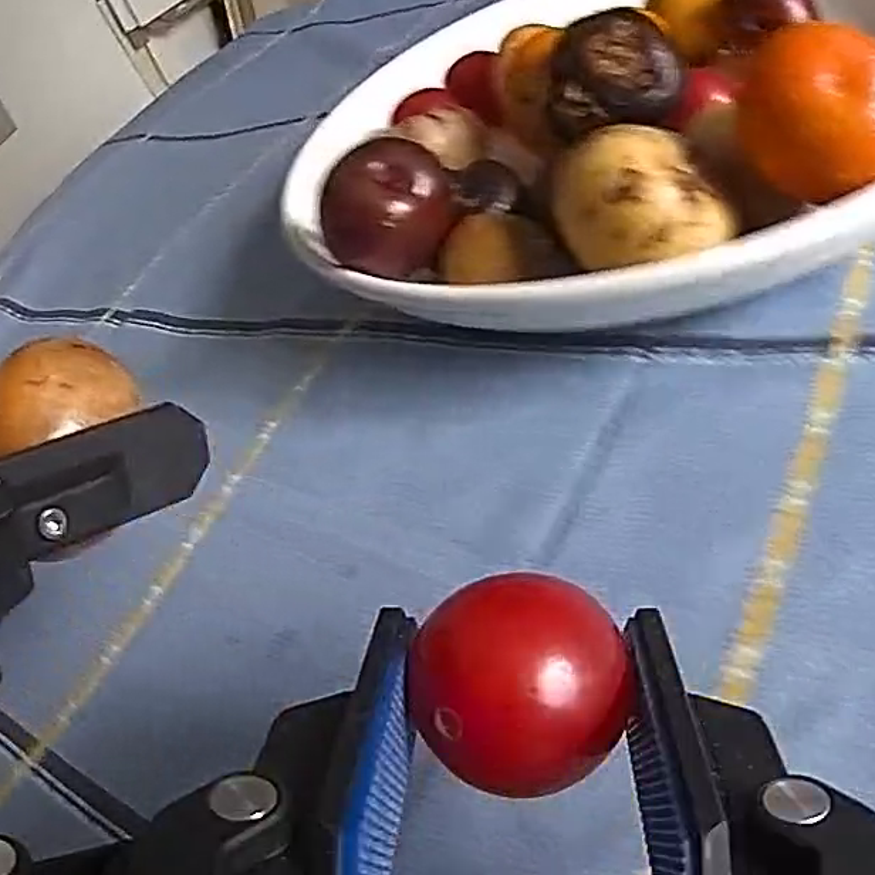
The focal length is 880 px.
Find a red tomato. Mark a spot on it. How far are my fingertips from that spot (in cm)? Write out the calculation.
Where the fingertips would meet: pixel (531, 656), depth: about 12.9 cm
Red tomato: pixel (520, 692), depth: about 10.1 cm
Ahead = object depth - fingertip depth = 10.1 - 12.9 = -2.8 cm
Right of the fingertips: about -0.1 cm
Down from the fingertips: about -0.3 cm
Distance = sqrt(ahead^2 + right^2 + down^2) = sqrt((-2.8)^2 + (-0.1)^2 + (-0.3)^2) = 2.8 cm
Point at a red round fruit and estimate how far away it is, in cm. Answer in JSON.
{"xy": [695, 84], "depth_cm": 25.3}
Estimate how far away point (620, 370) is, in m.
0.23
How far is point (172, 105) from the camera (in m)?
0.58
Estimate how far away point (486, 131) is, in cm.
28.7
